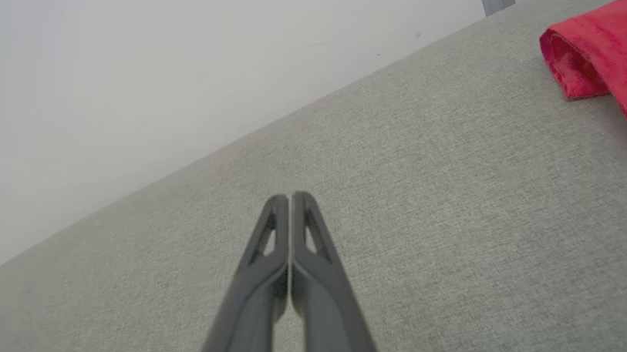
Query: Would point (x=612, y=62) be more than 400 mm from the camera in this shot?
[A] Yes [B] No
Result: B
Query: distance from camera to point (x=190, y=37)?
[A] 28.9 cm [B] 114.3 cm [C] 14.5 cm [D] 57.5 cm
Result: D
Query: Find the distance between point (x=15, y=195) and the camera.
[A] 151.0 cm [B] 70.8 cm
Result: B
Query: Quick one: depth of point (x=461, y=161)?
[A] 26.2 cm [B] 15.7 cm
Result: A
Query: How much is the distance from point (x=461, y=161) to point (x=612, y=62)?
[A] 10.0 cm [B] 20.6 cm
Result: A
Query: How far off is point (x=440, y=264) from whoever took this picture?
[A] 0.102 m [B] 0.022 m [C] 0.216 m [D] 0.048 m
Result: C
